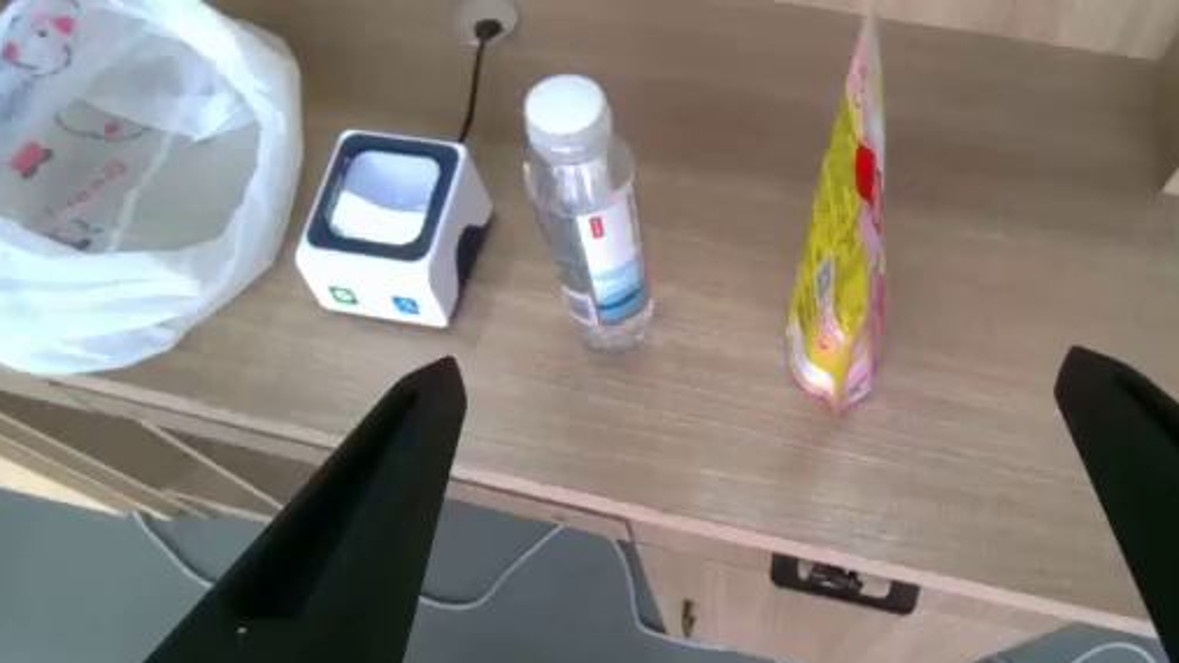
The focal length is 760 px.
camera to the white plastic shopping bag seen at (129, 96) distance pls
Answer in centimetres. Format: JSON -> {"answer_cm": 61.2}
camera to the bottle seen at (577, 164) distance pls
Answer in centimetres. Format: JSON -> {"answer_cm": 36.2}
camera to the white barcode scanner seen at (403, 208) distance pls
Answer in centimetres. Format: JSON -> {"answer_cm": 49.7}
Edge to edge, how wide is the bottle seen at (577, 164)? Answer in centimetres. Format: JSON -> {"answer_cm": 5.0}
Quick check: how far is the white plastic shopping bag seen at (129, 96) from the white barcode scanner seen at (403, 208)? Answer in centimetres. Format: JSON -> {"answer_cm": 31.8}
